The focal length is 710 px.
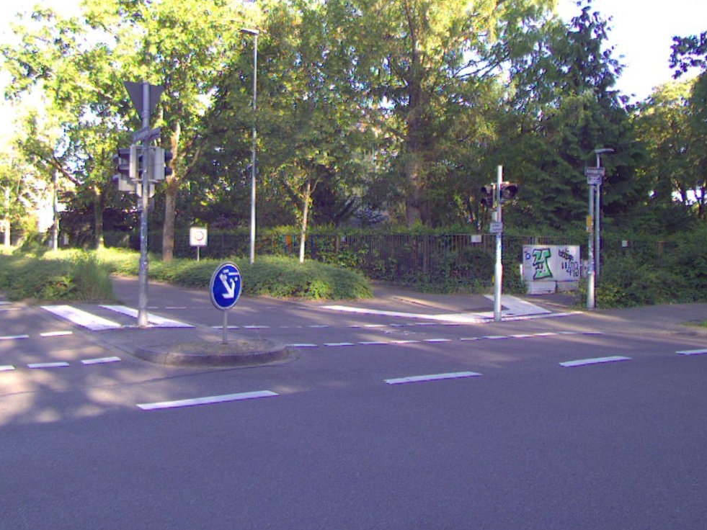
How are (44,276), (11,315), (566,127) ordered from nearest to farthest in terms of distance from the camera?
(11,315), (44,276), (566,127)

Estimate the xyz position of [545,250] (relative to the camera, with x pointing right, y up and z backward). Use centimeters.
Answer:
(597, 46, -2321)

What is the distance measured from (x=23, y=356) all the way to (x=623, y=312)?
44.7 feet

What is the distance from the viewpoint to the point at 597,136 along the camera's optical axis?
2918 centimetres

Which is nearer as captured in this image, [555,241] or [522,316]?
[522,316]

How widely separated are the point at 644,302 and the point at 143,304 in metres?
12.4

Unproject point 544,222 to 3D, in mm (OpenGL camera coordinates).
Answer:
(7149, 1551, -27884)

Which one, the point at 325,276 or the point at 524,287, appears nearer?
the point at 325,276

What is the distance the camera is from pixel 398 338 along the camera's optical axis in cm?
1184

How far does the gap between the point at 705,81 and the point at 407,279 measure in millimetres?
10905

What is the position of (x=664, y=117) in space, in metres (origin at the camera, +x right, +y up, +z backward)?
(19.57, 9.07, -47.19)

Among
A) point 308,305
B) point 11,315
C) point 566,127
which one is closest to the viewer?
point 11,315

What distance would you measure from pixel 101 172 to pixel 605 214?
1027 inches

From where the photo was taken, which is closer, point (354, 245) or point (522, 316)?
point (522, 316)

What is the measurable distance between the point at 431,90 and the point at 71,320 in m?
16.7

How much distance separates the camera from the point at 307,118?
21.0 metres

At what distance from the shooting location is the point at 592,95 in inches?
1184

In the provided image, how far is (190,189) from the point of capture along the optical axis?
162 feet

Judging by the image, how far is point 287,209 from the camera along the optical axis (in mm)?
36266

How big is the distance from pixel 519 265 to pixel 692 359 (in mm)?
12574

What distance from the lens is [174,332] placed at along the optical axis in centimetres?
1102

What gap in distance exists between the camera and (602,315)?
666 inches

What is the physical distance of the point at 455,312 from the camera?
55.7 ft
